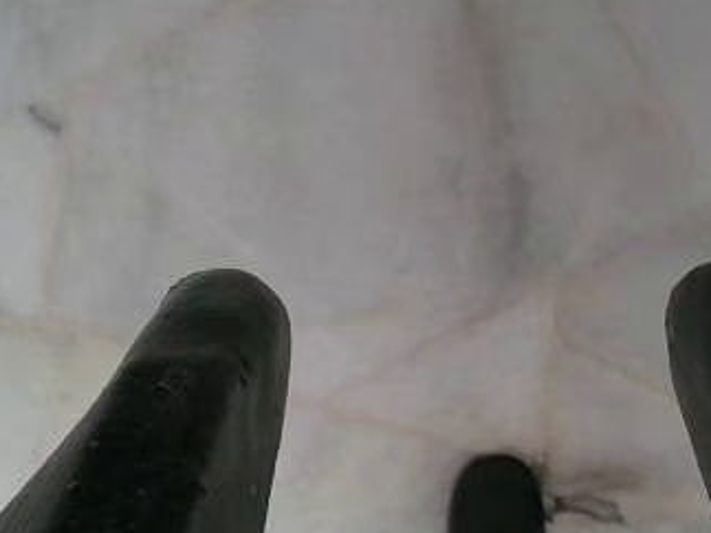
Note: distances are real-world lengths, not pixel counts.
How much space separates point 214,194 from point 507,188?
0.729ft

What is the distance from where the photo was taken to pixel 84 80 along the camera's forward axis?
0.709 m

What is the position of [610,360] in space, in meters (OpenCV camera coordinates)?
(0.190, 0.070, 0.653)

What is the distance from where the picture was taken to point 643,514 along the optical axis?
2.087ft

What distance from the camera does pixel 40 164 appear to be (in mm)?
703

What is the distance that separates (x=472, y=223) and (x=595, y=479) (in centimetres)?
20.9

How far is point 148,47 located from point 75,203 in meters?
0.133

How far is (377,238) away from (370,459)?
163mm

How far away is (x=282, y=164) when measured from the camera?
68.9 cm

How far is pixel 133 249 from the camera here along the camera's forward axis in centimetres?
69.0

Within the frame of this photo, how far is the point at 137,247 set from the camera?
2.262ft

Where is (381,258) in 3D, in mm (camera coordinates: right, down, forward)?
(21, -5, 674)

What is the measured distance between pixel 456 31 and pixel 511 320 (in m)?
0.229

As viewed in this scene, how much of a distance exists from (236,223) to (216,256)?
29mm

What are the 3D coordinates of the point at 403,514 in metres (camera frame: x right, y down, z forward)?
(0.036, 0.180, 0.647)

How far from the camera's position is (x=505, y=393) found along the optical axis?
0.654 m

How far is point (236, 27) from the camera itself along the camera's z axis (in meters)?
0.706

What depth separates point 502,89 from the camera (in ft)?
2.256
